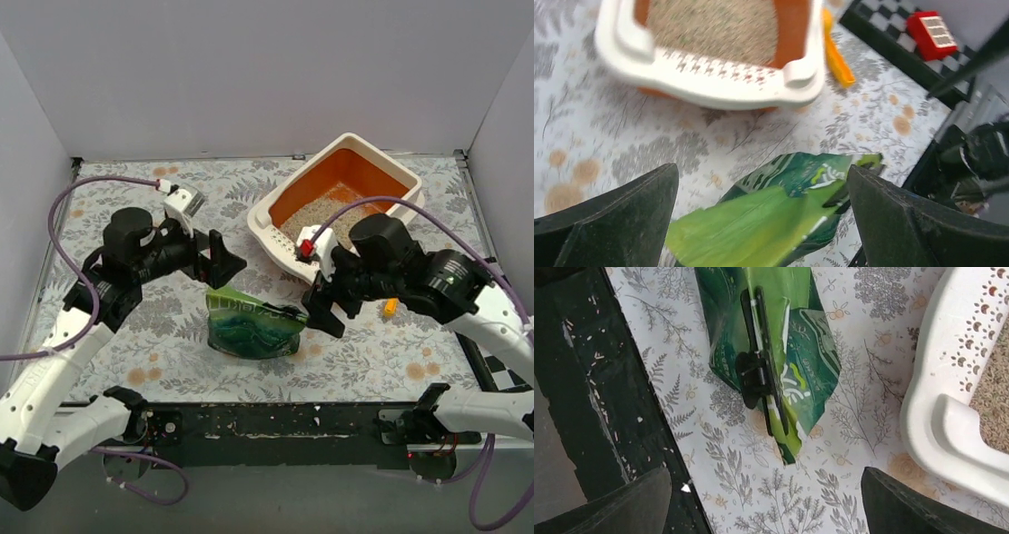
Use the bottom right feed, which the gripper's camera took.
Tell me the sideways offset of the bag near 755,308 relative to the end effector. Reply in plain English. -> The side offset from the fingertips to the bag near 755,308 works out to 0.7 centimetres to the left.
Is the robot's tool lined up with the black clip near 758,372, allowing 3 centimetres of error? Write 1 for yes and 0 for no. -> 1
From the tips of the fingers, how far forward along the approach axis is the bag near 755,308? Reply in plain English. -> Projected onto the approach axis, the distance from the fingertips to the bag near 755,308 comes to 11.5 centimetres.
